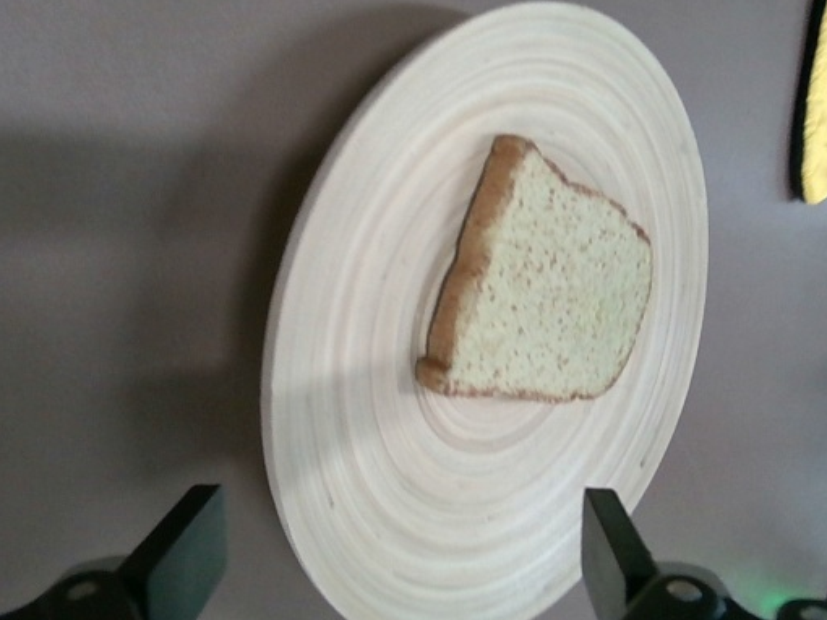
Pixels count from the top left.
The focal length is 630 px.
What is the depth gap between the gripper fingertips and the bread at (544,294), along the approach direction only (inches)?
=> 5.8 inches
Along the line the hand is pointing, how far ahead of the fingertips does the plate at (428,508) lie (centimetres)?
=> 12.7 centimetres
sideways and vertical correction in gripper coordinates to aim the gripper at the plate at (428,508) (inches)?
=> 0.1 inches to the right and 2.0 inches down
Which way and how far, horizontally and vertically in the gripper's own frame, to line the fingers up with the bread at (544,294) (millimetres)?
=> 59 millimetres to the right and 47 millimetres up
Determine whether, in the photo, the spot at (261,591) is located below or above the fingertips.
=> below
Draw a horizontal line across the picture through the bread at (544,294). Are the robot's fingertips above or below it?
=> below
